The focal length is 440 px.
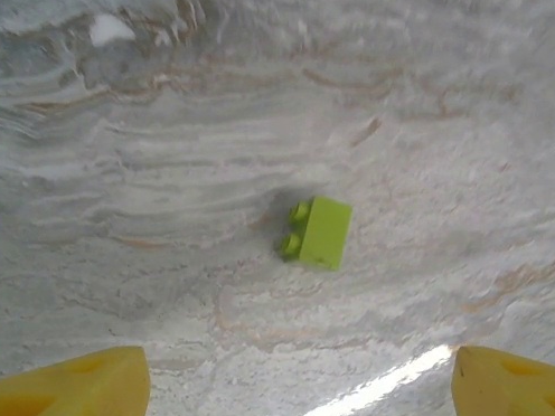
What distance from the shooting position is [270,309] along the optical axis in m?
0.222

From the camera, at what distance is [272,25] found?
24.8cm

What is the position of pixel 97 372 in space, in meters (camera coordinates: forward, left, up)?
(0.078, 0.031, -0.029)

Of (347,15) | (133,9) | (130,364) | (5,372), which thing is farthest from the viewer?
(347,15)

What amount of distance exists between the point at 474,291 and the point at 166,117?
0.639ft

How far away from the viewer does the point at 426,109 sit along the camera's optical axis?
0.848 feet

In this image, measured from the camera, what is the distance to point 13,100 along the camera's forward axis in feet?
0.707

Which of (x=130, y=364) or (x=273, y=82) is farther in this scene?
(x=273, y=82)

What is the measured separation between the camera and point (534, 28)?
0.932 feet

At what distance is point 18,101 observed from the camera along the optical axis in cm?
21.6

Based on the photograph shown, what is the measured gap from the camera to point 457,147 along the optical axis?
0.258 metres

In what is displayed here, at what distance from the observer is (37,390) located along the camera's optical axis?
7.2cm

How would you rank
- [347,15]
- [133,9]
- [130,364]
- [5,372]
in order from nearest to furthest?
[130,364], [5,372], [133,9], [347,15]

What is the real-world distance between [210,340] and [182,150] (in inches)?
3.78

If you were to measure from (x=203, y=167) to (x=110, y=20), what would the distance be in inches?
3.60

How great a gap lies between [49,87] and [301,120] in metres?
0.128

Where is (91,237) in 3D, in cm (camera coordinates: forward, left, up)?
(21.2, 8.9, -1.4)

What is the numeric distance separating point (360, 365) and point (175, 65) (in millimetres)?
185

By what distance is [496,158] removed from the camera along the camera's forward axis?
262mm

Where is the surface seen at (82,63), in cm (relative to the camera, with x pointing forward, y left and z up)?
(22.5, 9.9, 7.3)

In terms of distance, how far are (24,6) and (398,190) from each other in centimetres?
21.8

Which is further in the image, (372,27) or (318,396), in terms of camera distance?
(372,27)
